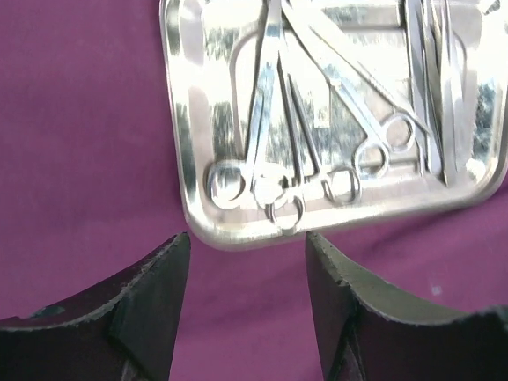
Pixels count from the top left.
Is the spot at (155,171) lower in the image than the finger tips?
No.

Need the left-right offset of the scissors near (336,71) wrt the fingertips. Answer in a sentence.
Seen from the wrist camera, the scissors near (336,71) are offset from the fingertips by 5.2cm right.

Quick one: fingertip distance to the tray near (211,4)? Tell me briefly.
Distance from the fingertips to the tray near (211,4): 12.7cm.

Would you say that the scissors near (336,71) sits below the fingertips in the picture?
No.

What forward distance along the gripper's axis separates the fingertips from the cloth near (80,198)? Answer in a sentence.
The approach depth from the fingertips to the cloth near (80,198) is about 3.8cm.

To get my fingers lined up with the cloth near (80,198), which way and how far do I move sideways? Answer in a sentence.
The sideways correction needed to align the end effector with the cloth near (80,198) is 9.5cm left.

